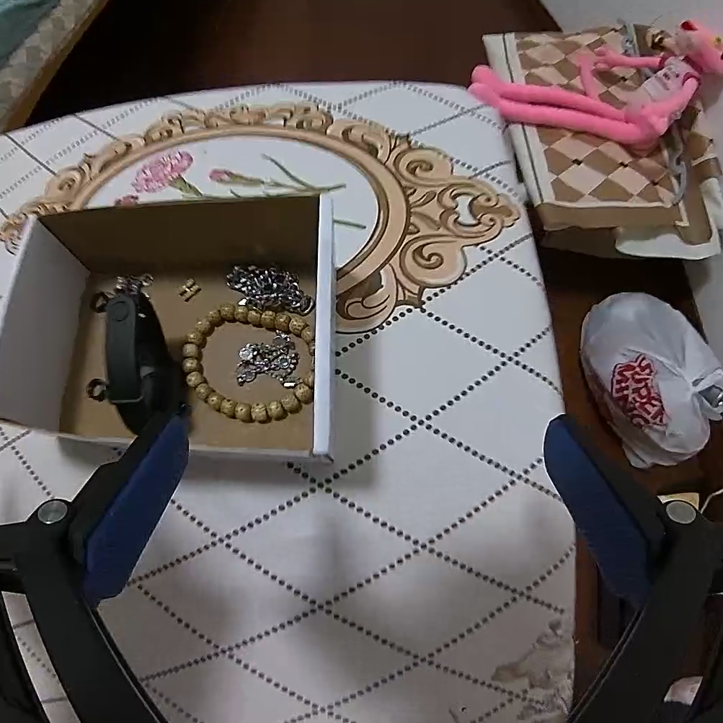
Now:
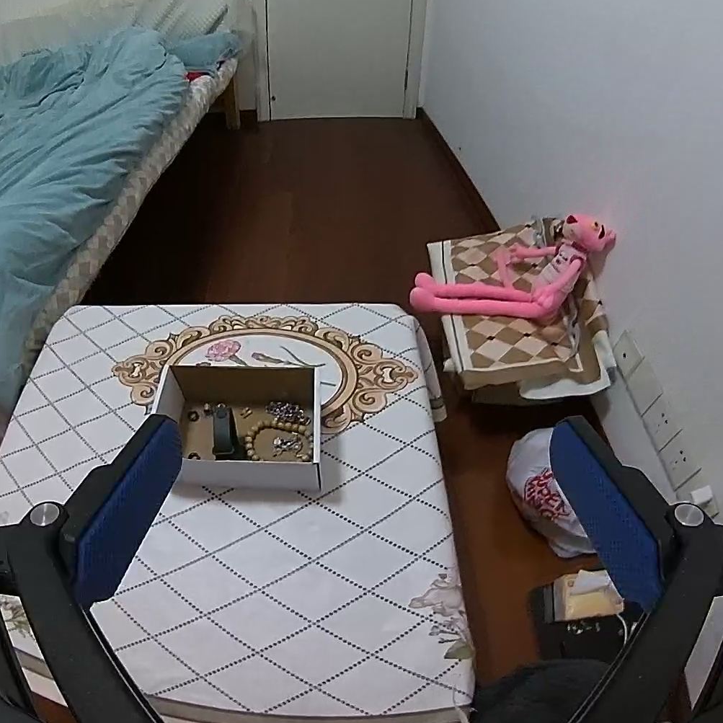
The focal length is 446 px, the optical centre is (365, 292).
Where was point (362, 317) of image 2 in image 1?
[412, 104]
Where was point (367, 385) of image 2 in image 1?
[427, 228]
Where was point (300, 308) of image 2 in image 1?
[302, 90]
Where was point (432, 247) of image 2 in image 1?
[489, 40]
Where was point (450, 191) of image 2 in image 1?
out of view
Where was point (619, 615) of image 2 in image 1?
hidden
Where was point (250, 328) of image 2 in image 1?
[213, 128]
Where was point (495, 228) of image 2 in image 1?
[559, 34]
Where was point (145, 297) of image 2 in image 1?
hidden
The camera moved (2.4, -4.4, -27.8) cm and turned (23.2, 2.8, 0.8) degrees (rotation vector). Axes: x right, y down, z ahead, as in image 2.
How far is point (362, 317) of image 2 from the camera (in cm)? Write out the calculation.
In image 1: (412, 104)
Lens distortion: too large to triangulate
Depth by eye ≈ 64.9 cm
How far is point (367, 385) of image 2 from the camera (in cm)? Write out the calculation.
In image 1: (427, 228)
Lens distortion: small
Without the rotation = (427, 228) rotated by (-23.2, -2.8, -0.8) degrees = (406, 411)
Parallax in x = 406 − 367 = 39 px
Pixels from centre = 406 − 365 = 41 px
Depth = (focal length × move right − pixels from centre × move ahead) ÷ parallax = (446 × 2.4 − 41 × (-27.8)) ÷ 39 = (1070.4 − (-1139.8)) ÷ 39 = 2210.2 ÷ 39 = 56.7 cm
